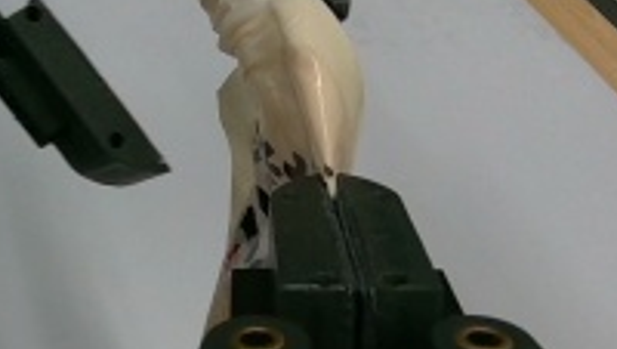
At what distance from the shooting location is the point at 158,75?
1.372 feet

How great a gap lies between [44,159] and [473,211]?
244 millimetres

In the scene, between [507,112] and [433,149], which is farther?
[507,112]

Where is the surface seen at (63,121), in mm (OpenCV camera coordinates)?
(-49, -11, 132)

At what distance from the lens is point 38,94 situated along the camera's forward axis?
0.433 ft

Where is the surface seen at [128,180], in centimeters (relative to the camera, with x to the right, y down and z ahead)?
(-3.8, 0.1, 14.0)

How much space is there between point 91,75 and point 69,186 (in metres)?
0.24

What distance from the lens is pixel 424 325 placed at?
0.258 feet

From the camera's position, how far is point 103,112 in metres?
0.13

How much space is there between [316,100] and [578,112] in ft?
1.34

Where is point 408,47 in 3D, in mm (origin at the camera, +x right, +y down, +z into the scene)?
(70, -89, 482)

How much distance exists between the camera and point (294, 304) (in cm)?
7.8

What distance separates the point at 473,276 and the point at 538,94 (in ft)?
0.56

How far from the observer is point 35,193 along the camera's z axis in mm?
344

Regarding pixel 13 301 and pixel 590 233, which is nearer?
pixel 13 301

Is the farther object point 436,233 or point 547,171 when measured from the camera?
point 547,171

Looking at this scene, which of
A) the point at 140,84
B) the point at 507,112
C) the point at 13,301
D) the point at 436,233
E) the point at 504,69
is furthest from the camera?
the point at 504,69

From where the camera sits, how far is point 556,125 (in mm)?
456

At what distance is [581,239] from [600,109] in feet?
0.41

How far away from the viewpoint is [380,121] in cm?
42.7

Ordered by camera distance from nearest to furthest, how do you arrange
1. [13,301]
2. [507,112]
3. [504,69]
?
[13,301]
[507,112]
[504,69]

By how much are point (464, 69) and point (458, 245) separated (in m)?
0.15

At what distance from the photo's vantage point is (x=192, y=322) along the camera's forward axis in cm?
31.4
